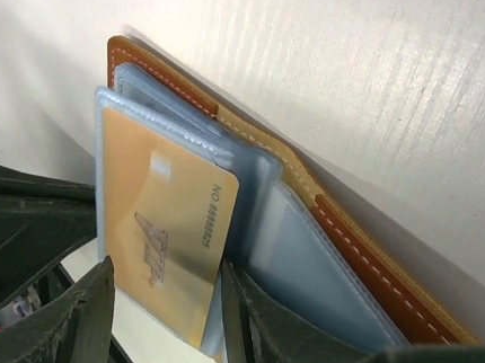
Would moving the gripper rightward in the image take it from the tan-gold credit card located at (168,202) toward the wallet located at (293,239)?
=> Yes
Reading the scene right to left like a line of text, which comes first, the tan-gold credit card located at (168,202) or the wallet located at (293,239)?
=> The wallet
